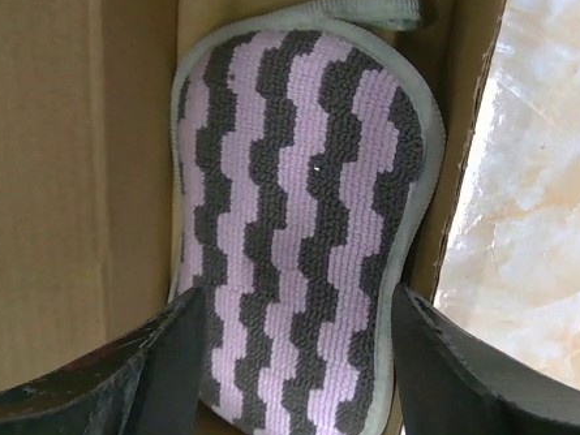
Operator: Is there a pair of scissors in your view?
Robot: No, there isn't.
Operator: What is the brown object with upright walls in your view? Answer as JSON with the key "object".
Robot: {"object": "cardboard box"}
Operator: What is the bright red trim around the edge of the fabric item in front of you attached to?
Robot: The trim is grey, not red; it edges the patterned fabric item.
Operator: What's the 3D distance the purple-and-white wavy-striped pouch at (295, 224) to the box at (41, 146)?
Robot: Around 7.1 centimetres.
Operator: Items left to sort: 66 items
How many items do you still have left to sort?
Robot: I have 66 items left to sort.
